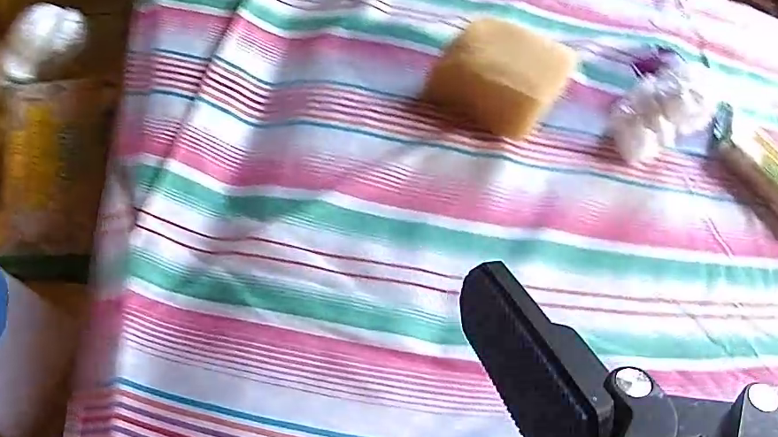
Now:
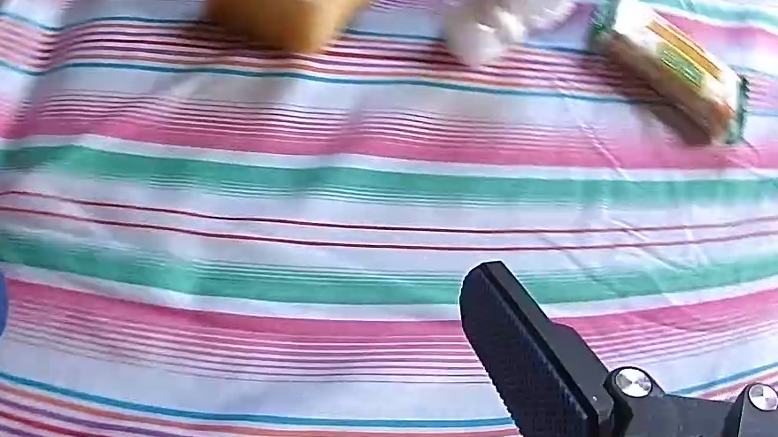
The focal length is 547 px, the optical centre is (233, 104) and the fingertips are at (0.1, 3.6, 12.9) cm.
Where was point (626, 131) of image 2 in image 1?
[735, 226]
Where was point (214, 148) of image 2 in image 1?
[444, 215]
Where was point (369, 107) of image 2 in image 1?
[561, 191]
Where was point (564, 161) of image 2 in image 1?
[694, 247]
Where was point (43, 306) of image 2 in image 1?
[294, 350]
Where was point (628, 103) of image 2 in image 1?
[737, 203]
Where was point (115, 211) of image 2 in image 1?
[360, 265]
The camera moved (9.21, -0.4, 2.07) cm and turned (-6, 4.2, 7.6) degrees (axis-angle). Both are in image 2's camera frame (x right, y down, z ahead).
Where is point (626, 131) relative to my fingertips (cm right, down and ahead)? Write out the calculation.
Same point in image 1: (735, 226)
Lens distortion: too large to triangulate
Depth ≈ 21.8 cm
Right of the camera ≈ 19.4 cm
Down from the camera ≈ 1.3 cm
From the fingertips = (right, down, depth) - fingertips = (19.4, 1.3, 21.8) - (0.1, 3.6, 12.9) = (19.3, -2.3, 8.9) cm
Between the fingers? no
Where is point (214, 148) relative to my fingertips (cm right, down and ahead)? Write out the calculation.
Same point in image 1: (444, 215)
Lens distortion: too large to triangulate
Depth ≈ 22.7 cm
Right of the camera = (x - centre x) × depth / focal length = (214 - 233) × 22.7 / 547 = -0.8 cm
Down from the camera = (y - centre y) × depth / focal length = (148 - 104) × 22.7 / 547 = 1.8 cm
From the fingertips = (right, down, depth) - fingertips = (-0.8, 1.8, 22.7) - (0.1, 3.6, 12.9) = (-0.9, -1.8, 9.8) cm
Between the fingers? no
